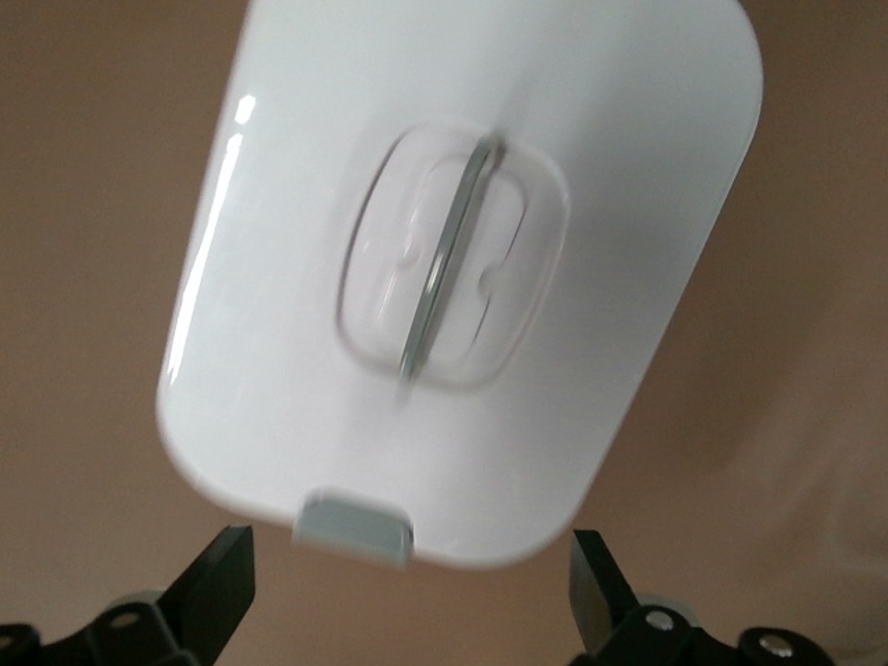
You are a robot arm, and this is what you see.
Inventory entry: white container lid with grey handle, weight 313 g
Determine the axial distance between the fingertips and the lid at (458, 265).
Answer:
12.2 centimeters more.
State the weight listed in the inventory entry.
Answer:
The listed weight is 313 g.
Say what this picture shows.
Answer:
A glossy white lid-like object with rounded corners and a grey handle lies on a brown surface, with black gripper fingers at the bottom of the view.
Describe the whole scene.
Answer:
A shiny white object with rounded corners, a recessed centre crossed by a grey bar, and a grey tab on its lower edge sits on a plain brown surface. Two black gripper fingers reach in from the bottom left and bottom right. The image is slightly blurry, and light reflects off the left side of the white object.
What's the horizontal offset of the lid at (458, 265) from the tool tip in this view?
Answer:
Looks like 1.5 centimeters right.
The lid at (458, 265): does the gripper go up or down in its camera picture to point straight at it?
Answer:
Camera frame says up.
